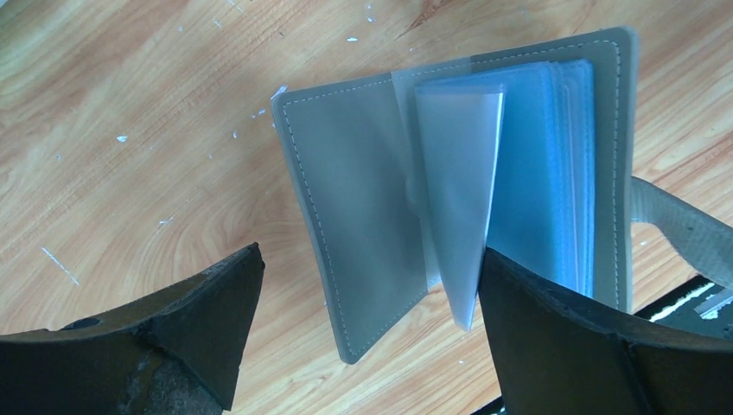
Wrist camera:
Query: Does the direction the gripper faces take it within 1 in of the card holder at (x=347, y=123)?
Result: no
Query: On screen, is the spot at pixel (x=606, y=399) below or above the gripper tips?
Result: below
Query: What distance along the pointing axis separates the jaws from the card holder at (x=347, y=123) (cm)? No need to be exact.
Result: 3 cm
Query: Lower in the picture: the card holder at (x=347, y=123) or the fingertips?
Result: the fingertips
